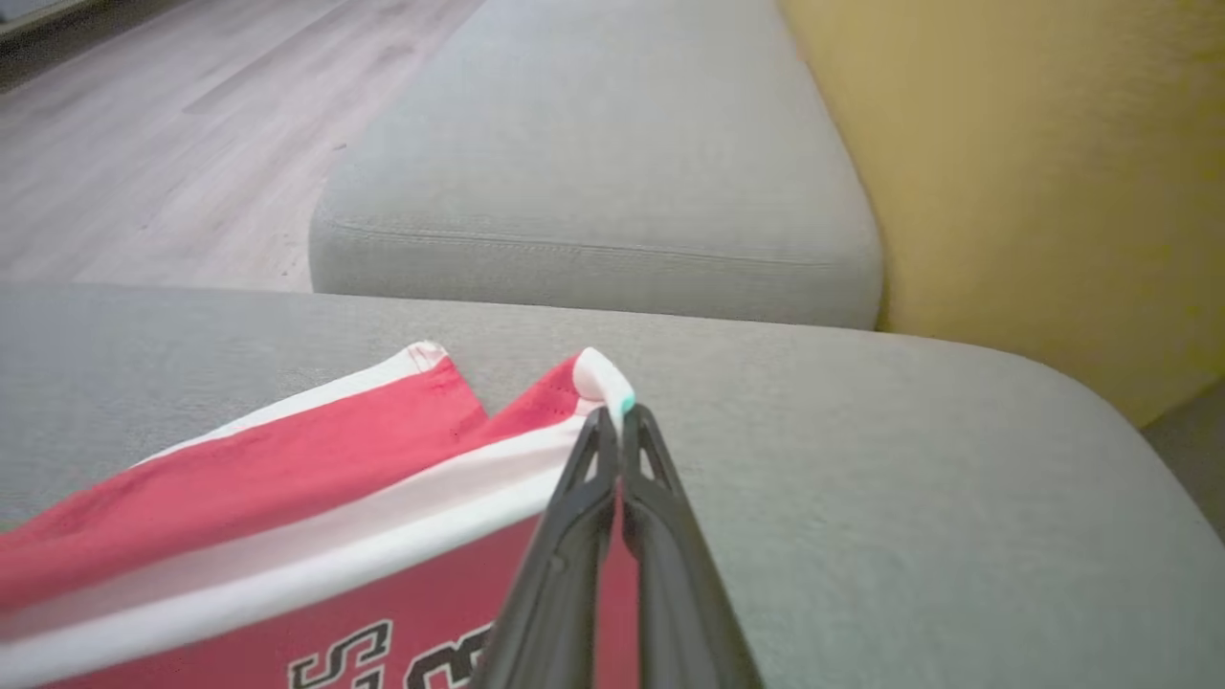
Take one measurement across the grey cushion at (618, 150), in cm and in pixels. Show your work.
Actual size ≈ 49.7 cm
Edges: (365, 134), (852, 166)
Size in the image = √((852 − 365)² + (166 − 134)²) = 488 px
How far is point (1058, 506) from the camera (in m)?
0.23
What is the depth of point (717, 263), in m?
0.41
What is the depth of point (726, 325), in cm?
30.4
